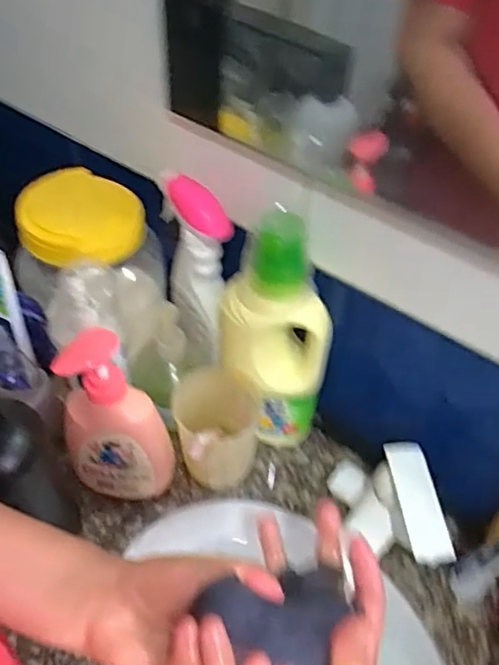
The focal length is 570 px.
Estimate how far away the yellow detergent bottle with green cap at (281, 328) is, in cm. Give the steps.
Endpoints: (276, 209), (274, 447)
Physical size ~ 23.5 cm
Size in pixels = sqrt((276 - 274)**2 + (447 - 209)**2) = 238 px
Depth = focal length * physical size / size in pixels = 570 * 23.5 / 238 = 56.3 cm
